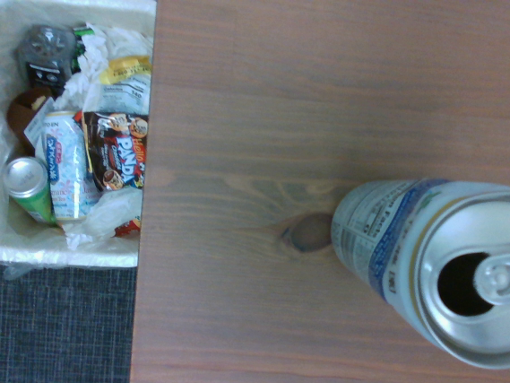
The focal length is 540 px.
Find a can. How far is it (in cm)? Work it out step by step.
Location: (463, 273)
Opposite edges: (451, 182), (451, 353)
Apparent span = 353 − 182 = 171 px
Real span ≈ 5.8 cm
Depth = focal length × real span ÷ apparent span = 540 × 5.8 ÷ 171 = 18.3 cm
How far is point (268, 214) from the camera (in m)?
0.300
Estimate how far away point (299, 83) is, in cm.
29.8
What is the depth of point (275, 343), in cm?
30.4
